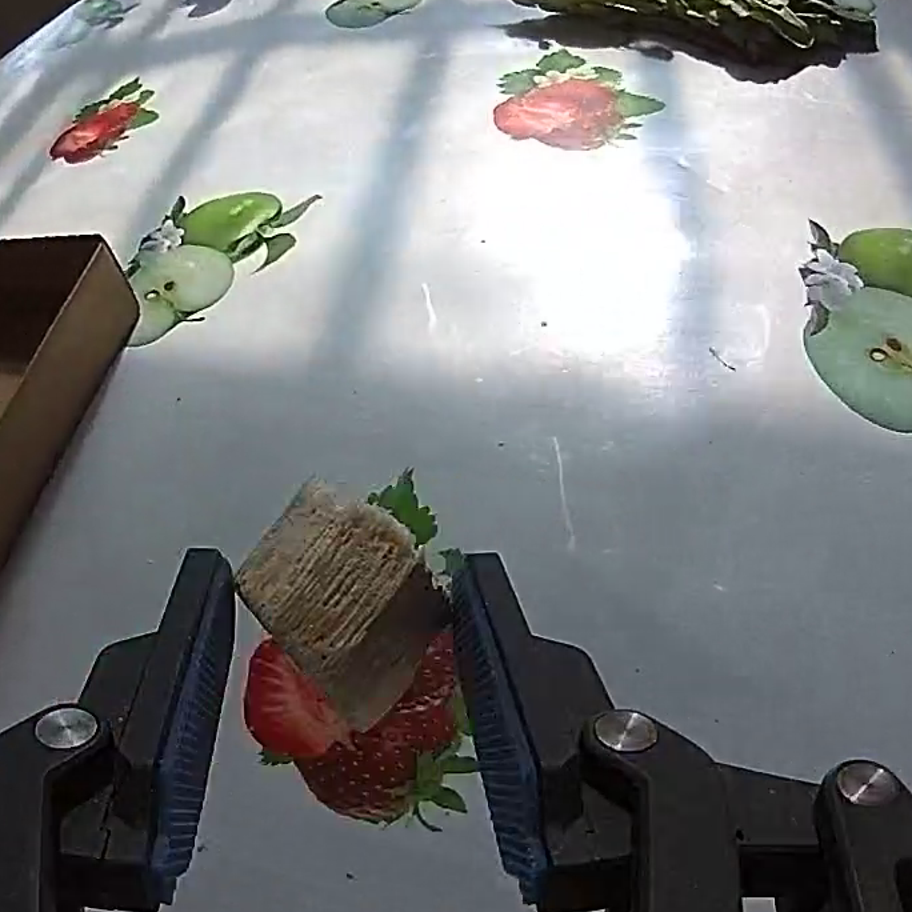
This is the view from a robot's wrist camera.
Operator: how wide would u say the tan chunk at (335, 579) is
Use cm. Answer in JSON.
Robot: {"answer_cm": 3.1}
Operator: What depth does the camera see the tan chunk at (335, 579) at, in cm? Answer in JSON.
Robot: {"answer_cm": 11.2}
